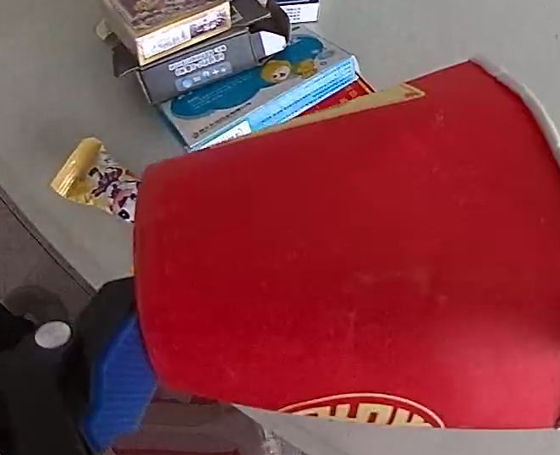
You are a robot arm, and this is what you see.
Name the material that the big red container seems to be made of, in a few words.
Paper or cardboard
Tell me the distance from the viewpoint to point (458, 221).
The estimated depth of point (458, 221) from the camera is 0.089 m.
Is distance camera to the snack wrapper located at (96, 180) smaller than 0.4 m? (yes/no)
Yes.
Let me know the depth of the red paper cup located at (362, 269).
The range from the camera to the red paper cup located at (362, 269) is 0.088 m.
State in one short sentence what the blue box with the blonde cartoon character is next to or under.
The blue box is partly under a dark grey box.
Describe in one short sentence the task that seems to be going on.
A gripper seems to be handling a red paper bucket above a table.
